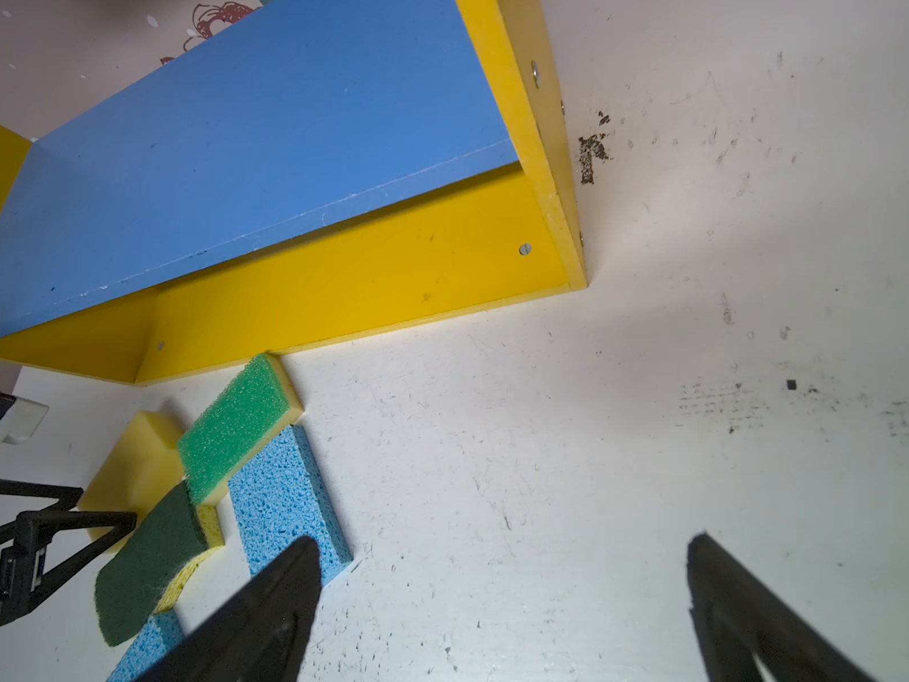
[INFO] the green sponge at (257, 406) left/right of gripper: left
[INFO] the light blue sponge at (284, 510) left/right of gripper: left
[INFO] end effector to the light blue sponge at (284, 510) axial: 5.9 inches
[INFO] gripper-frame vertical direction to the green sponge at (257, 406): down
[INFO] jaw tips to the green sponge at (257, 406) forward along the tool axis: 8.5 inches
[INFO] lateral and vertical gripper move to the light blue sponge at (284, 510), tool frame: left by 6.7 inches and down by 6.4 inches
